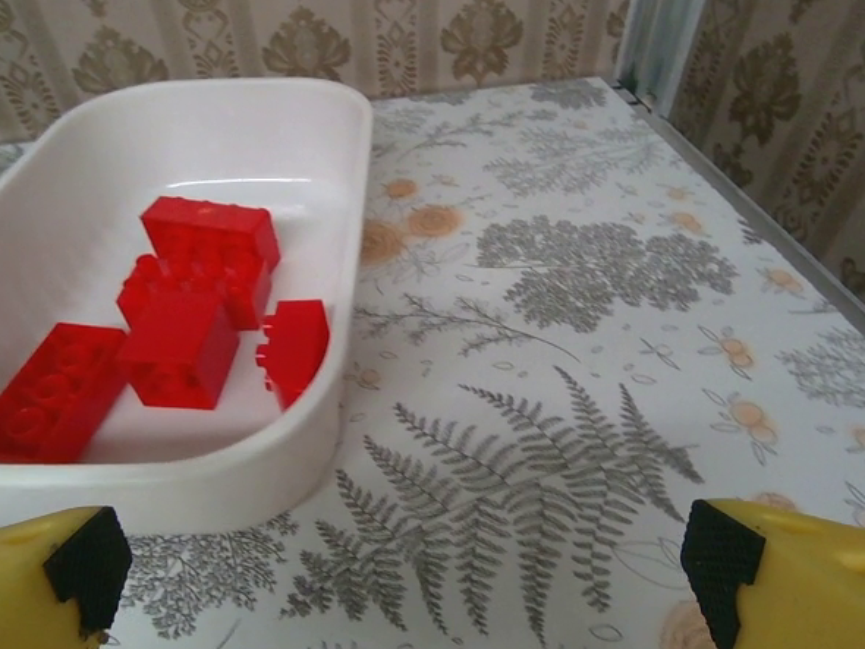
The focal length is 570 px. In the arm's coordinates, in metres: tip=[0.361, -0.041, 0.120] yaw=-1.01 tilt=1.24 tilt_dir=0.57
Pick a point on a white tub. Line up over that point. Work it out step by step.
White tub: pixel (311, 453)
Going straight down, the gripper lands: below the image
Error right in the image: about -0.033 m
Error up in the image: about 0.063 m
Image right, in the arm's axes = (cos(yaw), sin(yaw)) = (cos(-1.01), sin(-1.01)) = (0.532, -0.847)
Image up, in the arm's axes = (-sin(yaw), cos(yaw)) = (0.847, 0.532)
Move = error right * image right + error up * image up = -0.033 * (0.532, -0.847) + 0.063 * (0.847, 0.532) = (0.036, 0.061) m
Goal = tip + move = (0.361, -0.041) + (0.036, 0.061) = (0.397, 0.020) m
Length of the move = sqrt(0.036^2 + 0.061^2) = 0.071 m
Lined up already (within 0.02 m)? 0.071 >= 0.02, so no
